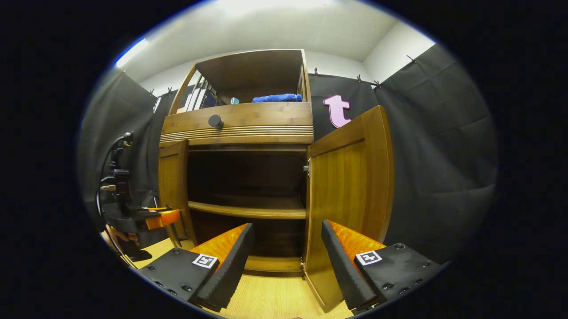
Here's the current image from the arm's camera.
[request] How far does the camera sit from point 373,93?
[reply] ~97.3cm
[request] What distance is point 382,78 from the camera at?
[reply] ~91.0cm
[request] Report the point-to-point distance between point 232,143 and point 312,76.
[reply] ~104.2cm
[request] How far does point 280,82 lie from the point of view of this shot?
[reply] ~76.2cm
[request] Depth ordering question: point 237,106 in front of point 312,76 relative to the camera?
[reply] yes
